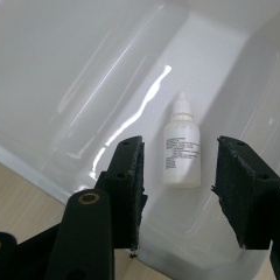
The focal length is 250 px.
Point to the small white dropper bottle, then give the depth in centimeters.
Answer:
[181, 153], 21.2 centimeters

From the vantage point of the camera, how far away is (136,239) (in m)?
0.079

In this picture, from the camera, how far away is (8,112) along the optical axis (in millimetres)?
190

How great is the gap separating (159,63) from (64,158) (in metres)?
0.137

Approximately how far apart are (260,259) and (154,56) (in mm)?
237

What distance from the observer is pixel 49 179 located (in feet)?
0.361

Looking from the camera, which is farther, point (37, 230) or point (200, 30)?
point (200, 30)

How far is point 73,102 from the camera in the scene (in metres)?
0.255

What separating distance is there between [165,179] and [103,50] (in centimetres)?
14.5

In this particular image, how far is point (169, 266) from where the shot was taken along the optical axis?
0.092 m

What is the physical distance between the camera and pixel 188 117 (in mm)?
238

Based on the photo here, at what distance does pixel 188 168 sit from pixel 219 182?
0.107 m

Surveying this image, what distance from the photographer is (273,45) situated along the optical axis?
0.827ft

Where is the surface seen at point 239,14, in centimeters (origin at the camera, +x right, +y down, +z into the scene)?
(10.3, -12.9, 25.2)

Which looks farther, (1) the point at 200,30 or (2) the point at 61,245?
(1) the point at 200,30

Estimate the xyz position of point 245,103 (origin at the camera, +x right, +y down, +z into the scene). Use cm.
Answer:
(10.5, -3.7, 24.5)

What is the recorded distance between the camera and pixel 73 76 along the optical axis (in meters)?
0.243

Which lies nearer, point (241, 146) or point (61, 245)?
point (61, 245)
